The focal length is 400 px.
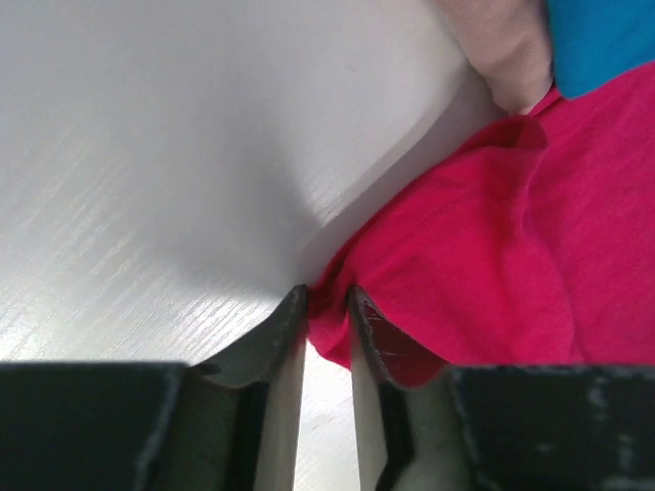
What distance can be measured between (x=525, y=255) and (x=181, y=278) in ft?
0.409

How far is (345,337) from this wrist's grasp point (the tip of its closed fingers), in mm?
21

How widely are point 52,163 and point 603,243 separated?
221 mm

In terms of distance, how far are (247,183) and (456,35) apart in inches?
2.98

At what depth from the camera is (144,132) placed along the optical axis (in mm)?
112

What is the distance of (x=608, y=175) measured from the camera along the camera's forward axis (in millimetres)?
163

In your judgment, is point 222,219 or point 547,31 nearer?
point 547,31

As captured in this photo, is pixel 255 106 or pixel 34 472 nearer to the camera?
pixel 34 472

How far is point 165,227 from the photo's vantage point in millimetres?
126

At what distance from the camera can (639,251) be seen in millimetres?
193

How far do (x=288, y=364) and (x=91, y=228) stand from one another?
7.3 centimetres

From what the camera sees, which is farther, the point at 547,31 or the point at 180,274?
the point at 180,274

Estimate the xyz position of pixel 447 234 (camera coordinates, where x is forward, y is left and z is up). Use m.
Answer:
(0.147, -0.046, 0.004)

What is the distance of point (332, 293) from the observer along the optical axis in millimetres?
147

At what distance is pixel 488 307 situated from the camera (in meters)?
0.166

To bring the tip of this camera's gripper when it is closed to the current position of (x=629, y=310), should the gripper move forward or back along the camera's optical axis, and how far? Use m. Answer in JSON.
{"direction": "forward", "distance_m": 0.064}

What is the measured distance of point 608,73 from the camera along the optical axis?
0.350 ft

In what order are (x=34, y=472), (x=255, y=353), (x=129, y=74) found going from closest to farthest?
(x=34, y=472) → (x=255, y=353) → (x=129, y=74)

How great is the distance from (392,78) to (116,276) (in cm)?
11.0

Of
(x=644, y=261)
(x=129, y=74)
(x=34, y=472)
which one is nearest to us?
(x=34, y=472)

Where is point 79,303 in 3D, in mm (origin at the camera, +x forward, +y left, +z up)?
(129, 80, -19)

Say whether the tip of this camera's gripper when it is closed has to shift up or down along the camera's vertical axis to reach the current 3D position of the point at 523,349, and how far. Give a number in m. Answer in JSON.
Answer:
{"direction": "down", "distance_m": 0.030}

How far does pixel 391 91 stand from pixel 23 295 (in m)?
0.133

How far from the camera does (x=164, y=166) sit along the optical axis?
118mm

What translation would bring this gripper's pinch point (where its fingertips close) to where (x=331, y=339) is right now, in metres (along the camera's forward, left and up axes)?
(0.003, -0.004, -0.019)

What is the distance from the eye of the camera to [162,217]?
124 millimetres

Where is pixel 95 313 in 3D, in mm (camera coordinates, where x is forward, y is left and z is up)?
(132, 76, -23)
